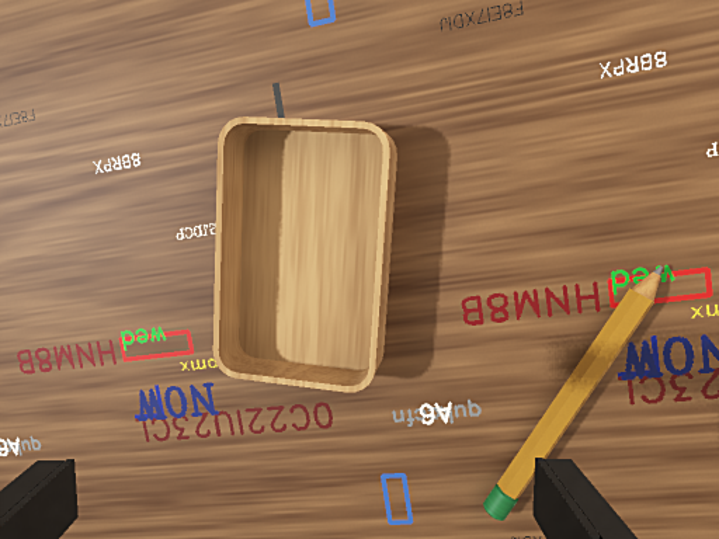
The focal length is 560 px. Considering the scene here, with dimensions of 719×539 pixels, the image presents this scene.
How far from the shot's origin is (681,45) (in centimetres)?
19.9

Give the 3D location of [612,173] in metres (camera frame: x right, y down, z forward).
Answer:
(0.095, -0.036, 0.209)

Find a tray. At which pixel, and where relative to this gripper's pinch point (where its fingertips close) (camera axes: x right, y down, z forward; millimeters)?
(302, 250), offset (-13, -53, 116)

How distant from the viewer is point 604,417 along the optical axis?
221 millimetres

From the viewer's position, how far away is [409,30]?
21.5cm

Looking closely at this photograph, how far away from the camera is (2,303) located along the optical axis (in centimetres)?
26.6

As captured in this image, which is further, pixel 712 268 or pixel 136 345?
pixel 136 345

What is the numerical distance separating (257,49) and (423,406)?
0.535 ft

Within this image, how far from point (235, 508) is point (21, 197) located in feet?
0.57

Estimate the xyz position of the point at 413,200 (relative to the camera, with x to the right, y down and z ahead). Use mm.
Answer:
(22, -28, 224)

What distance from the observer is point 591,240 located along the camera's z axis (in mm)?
213

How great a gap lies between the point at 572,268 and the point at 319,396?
0.386 ft

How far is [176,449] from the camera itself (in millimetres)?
259

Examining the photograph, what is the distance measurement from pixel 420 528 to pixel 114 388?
0.15 meters

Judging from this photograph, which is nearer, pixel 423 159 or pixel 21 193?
pixel 423 159

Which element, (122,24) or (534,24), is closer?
(534,24)

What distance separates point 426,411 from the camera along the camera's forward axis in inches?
9.23

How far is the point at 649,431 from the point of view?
219 mm

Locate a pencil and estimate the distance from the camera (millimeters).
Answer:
(573, 395), 213 millimeters
